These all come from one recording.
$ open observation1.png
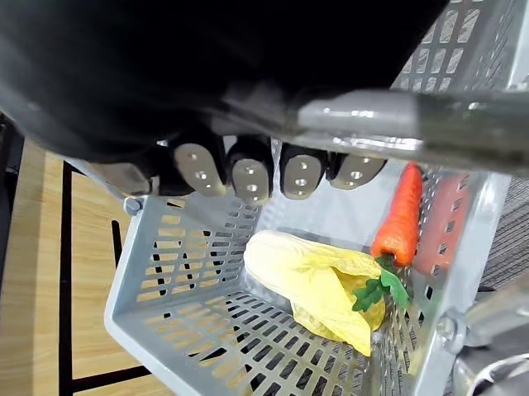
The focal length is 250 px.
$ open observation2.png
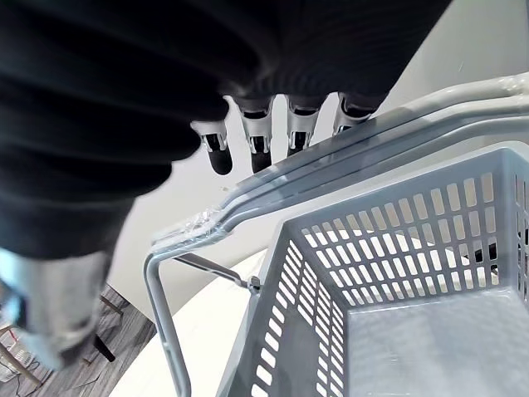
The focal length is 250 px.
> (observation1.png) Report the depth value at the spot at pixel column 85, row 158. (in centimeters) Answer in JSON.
{"result_cm": 6.7}
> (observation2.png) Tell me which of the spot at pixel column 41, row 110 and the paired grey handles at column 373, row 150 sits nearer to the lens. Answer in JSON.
{"result": "spot at pixel column 41, row 110"}
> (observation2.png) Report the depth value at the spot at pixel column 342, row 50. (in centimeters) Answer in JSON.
{"result_cm": 6.2}
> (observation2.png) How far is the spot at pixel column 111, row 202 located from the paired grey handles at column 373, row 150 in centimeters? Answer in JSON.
{"result_cm": 7.6}
